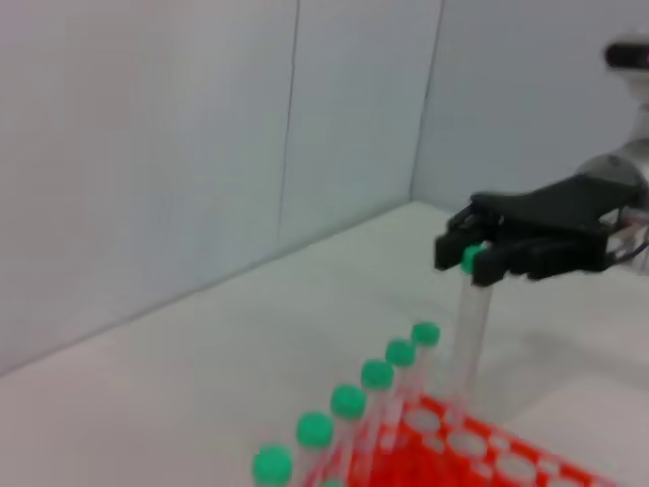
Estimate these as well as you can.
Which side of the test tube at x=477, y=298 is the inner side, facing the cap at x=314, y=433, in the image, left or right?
Left
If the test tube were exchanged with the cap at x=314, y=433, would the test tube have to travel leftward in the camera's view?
Yes
